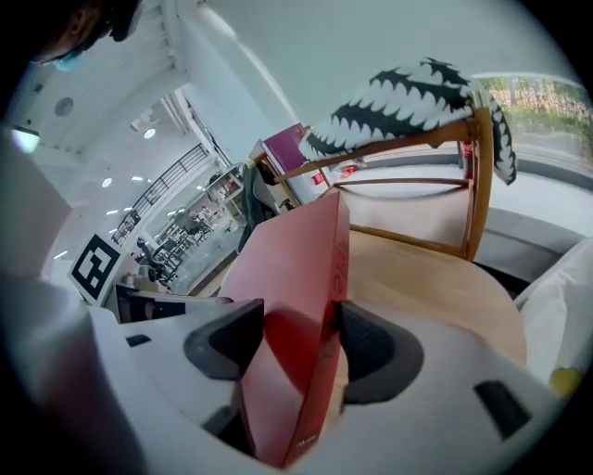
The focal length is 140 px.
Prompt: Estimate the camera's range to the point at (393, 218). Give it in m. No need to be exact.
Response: 0.36 m.

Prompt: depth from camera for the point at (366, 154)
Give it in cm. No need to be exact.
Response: 21 cm.

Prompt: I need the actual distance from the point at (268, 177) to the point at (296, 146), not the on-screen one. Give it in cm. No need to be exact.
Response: 48 cm.

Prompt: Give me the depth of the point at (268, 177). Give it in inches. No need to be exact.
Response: 39 in.

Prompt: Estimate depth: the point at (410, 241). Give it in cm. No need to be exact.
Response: 27 cm.

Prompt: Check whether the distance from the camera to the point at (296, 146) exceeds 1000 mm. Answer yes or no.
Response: No.

